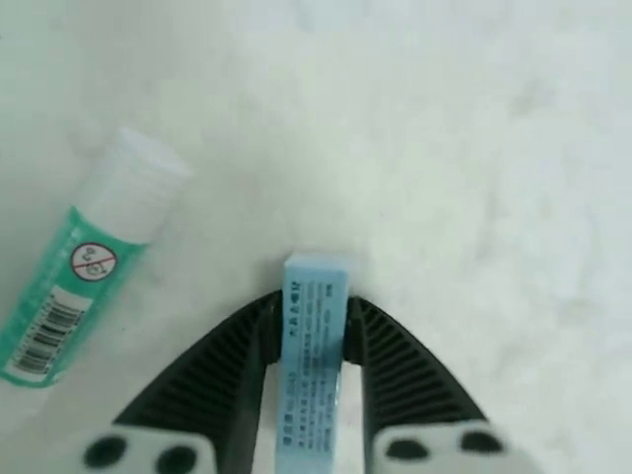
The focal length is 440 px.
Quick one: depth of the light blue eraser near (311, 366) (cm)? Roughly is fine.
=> 12 cm.
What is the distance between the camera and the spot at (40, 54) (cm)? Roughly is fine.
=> 11 cm.
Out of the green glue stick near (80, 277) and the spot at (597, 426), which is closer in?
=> The green glue stick near (80, 277).
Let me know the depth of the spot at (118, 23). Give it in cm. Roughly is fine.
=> 11 cm.
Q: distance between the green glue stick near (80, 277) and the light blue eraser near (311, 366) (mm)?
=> 61 mm.
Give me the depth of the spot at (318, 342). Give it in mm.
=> 118 mm.
